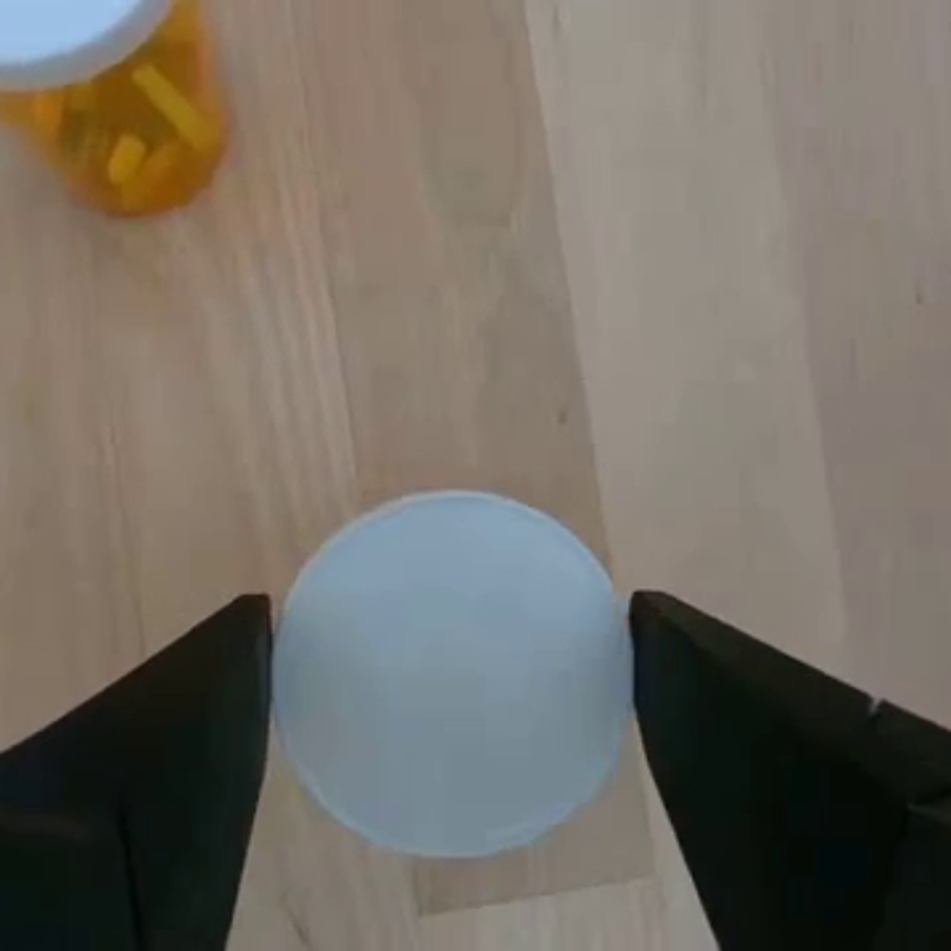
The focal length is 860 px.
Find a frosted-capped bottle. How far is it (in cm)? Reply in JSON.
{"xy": [445, 669], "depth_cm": 10.3}
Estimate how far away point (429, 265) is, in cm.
17.2
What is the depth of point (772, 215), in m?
0.175
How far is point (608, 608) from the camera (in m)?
0.104
